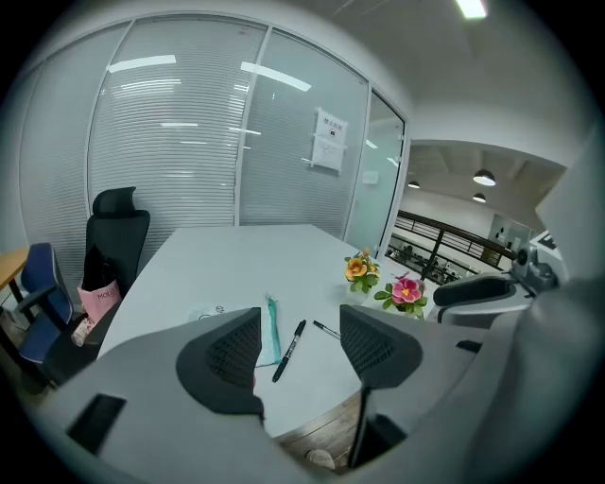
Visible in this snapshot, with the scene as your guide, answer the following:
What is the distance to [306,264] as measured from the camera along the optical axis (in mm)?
572

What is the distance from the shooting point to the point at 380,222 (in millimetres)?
2064

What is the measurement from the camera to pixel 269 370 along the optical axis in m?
0.195

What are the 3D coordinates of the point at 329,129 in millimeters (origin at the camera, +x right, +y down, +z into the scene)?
(229, -908, 1000)

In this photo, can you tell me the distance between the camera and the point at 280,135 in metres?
0.870

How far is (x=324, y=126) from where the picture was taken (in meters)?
0.971

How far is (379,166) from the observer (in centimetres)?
180.9

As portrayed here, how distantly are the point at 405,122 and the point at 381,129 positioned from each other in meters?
0.541

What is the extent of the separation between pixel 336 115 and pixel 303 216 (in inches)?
37.40

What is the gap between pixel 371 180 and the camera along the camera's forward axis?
1908 mm

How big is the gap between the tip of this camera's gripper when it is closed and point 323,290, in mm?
341

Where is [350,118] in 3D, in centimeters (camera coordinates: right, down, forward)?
(45.4, -113.4, 106.1)

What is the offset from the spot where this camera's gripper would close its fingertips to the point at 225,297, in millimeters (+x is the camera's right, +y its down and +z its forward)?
(-212, 102, 230)

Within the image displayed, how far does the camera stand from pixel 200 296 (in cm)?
32.2

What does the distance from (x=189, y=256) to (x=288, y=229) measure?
64.9 cm

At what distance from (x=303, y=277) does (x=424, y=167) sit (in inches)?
180.21

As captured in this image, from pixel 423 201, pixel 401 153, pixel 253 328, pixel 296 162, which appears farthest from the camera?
pixel 423 201

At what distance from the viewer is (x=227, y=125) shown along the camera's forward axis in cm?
67.9

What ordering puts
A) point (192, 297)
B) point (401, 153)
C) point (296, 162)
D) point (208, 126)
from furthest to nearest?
point (401, 153), point (296, 162), point (208, 126), point (192, 297)

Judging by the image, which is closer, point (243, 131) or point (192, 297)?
point (192, 297)

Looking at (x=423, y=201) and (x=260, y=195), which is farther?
(x=423, y=201)

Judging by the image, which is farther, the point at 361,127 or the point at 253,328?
the point at 361,127

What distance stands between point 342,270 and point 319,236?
0.403m

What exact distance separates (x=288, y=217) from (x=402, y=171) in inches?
73.61

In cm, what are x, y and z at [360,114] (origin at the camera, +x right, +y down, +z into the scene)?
(59.0, -125.2, 109.8)

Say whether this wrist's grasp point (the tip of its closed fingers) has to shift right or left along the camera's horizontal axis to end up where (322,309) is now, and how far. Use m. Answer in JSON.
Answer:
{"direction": "right", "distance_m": 0.048}

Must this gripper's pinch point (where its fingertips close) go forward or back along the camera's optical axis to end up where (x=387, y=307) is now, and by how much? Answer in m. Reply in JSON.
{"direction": "forward", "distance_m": 0.175}
